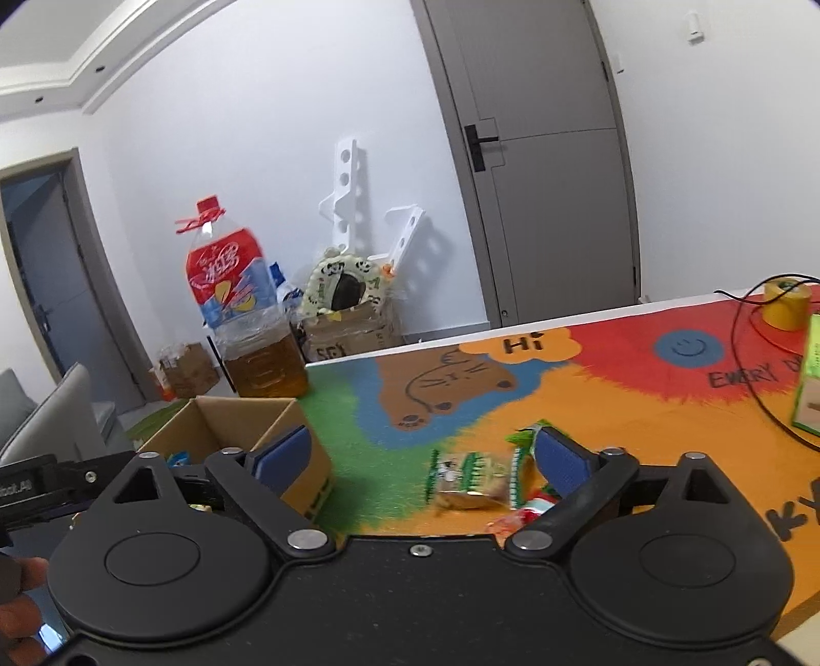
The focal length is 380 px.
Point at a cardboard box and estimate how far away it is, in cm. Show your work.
Pixel: (360, 329)
Edges: (304, 339), (398, 321)
Apparent size = √((398 − 304)² + (339 − 321)²) = 96 px
Real size ≈ 47.1 cm
Depth = focal length × real size / apparent size = 380 × 47.1 / 96 = 186.4 cm
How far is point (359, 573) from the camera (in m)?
0.050
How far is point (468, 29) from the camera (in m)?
1.373
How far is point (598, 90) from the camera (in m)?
1.423
